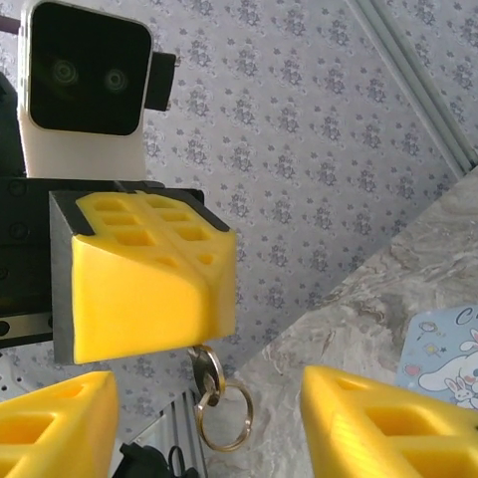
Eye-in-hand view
**Estimate the left/right move needed to align the gripper with the pale-blue tin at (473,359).**
Just about 23.8cm to the right.

**How far in the gripper's pointing direction does the pale-blue tin lie beyond the fingertips?**
Something like 19.3cm.

